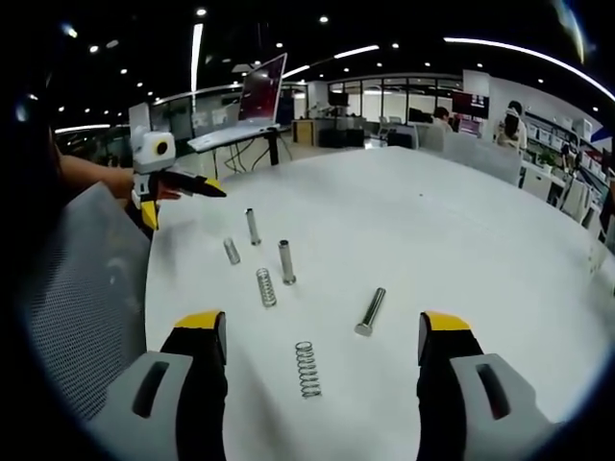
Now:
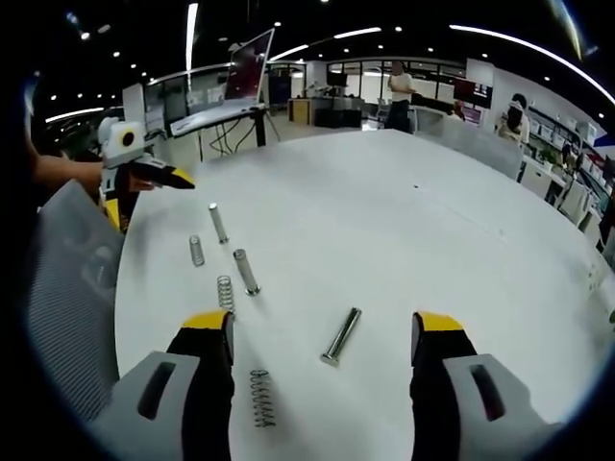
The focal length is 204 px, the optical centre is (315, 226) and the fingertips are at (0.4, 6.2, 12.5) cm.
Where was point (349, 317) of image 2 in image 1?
[375, 295]
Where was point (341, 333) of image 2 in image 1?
[371, 307]
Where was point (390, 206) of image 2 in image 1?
[401, 212]
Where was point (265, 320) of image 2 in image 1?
[302, 304]
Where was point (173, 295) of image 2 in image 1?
[210, 289]
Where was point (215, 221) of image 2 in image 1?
[250, 223]
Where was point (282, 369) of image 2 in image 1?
[320, 342]
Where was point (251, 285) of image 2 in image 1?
[289, 275]
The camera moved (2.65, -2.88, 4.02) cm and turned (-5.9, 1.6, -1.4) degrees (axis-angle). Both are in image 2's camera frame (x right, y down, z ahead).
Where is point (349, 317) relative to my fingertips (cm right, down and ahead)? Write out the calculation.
Same point in image 1: (375, 295)
Lens distortion: small
With the camera's turn undone = (375, 295) rotated by (5.9, -1.6, 1.4) degrees = (366, 273)
Parallax in y = 273 − 317 = -44 px
Pixels from centre = 273 − 226 = 47 px
Depth = (focal length × move down − pixels from centre × move ahead) ÷ parallax = (204 × (-2.88) − 47 × 4.02) ÷ (-44) = (-587.52 − 188.94) ÷ (-44) = -776.46 ÷ (-44) = 17.6 cm
Right of the camera ≈ 3.2 cm
Down from the camera ≈ 8.6 cm
From the fingertips = (right, down, depth) − fingertips = (3.2, 8.6, 17.6) − (0.4, 6.2, 12.5) = (2.8, 2.4, 5.1) cm
Between the fingers? no
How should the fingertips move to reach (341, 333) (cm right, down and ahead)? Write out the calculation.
Same point in image 1: (371, 307)
Lens distortion: too large to triangulate
Depth by eye ≈ 15.9 cm
Right of the camera ≈ 2.3 cm
Down from the camera ≈ 9.3 cm
From the fingertips = (right, down, depth) − fingertips = (2.3, 9.3, 15.9) − (0.4, 6.2, 12.5) = (1.9, 3.1, 3.4) cm
Between the fingers? no
